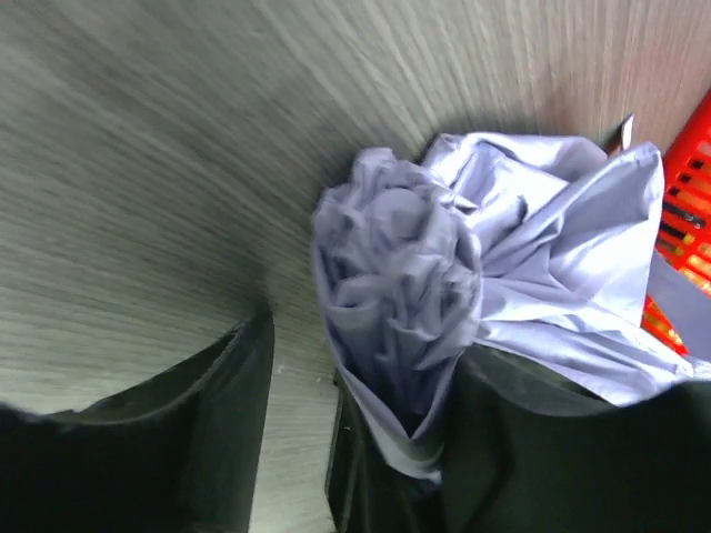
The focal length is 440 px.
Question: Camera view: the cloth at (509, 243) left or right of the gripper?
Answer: Right

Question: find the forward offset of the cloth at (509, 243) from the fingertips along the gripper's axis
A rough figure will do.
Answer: Approximately 4 centimeters

